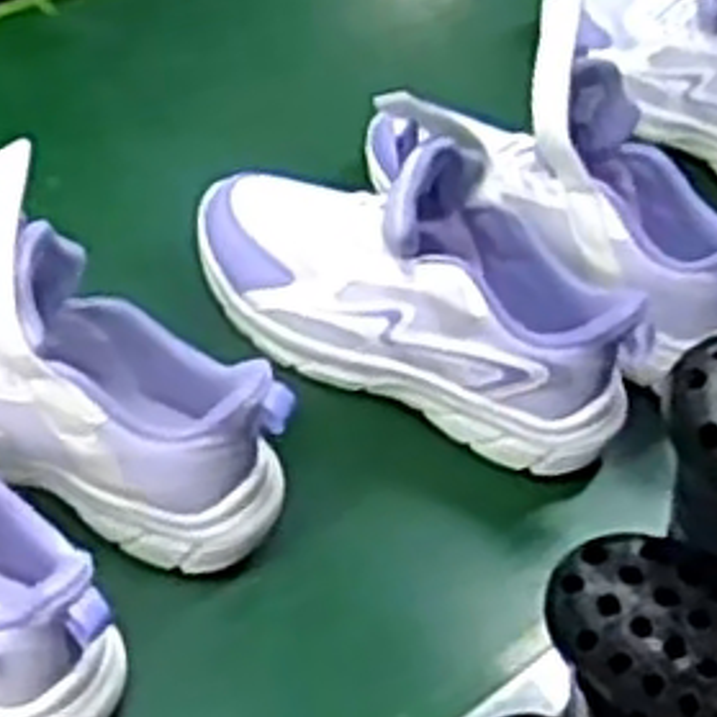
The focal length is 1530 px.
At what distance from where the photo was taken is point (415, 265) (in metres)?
0.80

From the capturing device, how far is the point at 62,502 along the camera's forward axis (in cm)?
75.5

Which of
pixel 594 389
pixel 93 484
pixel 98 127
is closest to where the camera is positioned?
pixel 93 484

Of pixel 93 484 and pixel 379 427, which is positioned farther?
pixel 379 427

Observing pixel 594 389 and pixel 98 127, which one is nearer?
pixel 594 389

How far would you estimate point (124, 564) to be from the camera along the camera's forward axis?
0.76 meters

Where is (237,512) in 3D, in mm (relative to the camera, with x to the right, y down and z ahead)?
(-59, 73, 748)

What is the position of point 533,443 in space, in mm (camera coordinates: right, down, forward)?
(90, 43, 817)

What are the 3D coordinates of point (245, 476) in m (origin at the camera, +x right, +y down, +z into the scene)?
(-0.053, 0.055, 0.726)

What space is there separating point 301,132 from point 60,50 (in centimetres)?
17.6

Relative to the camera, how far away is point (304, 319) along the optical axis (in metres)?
0.83

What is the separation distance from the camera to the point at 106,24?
101.1 centimetres

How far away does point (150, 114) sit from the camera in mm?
985

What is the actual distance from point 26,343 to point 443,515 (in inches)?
10.63

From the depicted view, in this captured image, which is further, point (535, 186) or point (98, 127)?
point (98, 127)

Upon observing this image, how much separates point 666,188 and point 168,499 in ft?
1.14

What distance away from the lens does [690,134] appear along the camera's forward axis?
1016mm

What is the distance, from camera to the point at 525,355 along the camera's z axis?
2.602 ft

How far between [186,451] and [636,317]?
236mm

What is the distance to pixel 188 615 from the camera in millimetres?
760

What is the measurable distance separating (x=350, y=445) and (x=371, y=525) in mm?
44

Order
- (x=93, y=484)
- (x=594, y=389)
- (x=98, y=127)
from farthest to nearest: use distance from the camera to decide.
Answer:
(x=98, y=127) → (x=594, y=389) → (x=93, y=484)

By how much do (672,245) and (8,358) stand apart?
1.308ft
